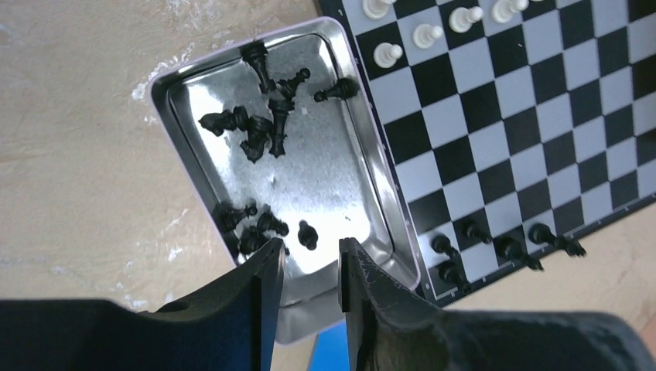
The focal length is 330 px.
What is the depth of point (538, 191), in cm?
28.5
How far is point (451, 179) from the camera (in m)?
0.263
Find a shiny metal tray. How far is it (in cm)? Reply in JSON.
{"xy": [324, 185], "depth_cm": 25.6}
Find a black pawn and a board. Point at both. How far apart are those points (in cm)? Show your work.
Black pawn: at (343, 90), depth ≈ 22.8 cm
Board: at (513, 108), depth ≈ 26.0 cm
Gap in the image plane ≈ 13.5 cm
Depth gap = 26.0 - 22.8 = 3.2 cm
Straight-line distance = √(gap in the image plane² + depth gap²) = √(13.5² + 3.2²) = 13.9 cm
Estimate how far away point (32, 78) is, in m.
0.201
